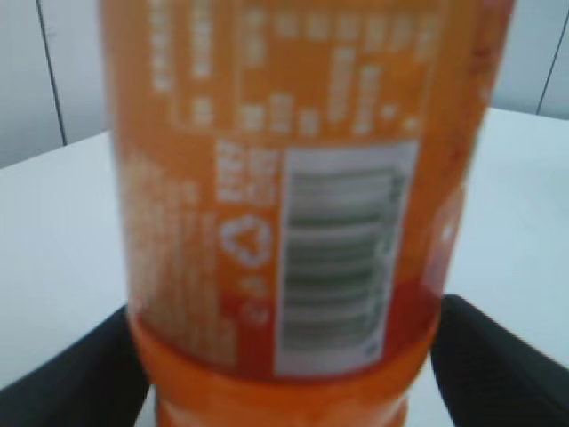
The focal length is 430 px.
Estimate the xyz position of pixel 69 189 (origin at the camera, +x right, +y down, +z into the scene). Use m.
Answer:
(-0.178, -0.010, 0.360)

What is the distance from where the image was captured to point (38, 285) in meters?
0.267

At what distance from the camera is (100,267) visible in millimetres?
287

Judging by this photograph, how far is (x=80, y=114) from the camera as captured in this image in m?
0.539

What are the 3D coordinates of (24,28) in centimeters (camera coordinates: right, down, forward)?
(-26.6, -17.5, 44.5)

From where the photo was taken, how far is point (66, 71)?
506 millimetres

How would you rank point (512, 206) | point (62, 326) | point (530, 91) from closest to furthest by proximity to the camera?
1. point (62, 326)
2. point (512, 206)
3. point (530, 91)

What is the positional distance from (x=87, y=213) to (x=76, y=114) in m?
0.252

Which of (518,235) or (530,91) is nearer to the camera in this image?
(518,235)

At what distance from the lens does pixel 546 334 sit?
0.817 feet

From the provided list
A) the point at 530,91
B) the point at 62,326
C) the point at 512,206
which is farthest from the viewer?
the point at 530,91

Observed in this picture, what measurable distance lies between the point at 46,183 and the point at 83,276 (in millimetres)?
125

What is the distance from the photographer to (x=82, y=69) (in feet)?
1.713

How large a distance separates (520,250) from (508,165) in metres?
0.154

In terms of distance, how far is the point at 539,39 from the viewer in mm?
551

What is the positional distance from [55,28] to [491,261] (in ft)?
1.593

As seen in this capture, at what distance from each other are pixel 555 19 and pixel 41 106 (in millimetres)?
613

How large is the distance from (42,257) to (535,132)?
21.44 inches

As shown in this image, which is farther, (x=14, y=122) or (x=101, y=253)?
(x=14, y=122)

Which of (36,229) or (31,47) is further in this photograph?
(31,47)

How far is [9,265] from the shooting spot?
0.911ft

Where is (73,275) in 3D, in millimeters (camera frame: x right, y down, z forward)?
(-135, 47, 278)

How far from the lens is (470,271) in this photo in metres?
0.287
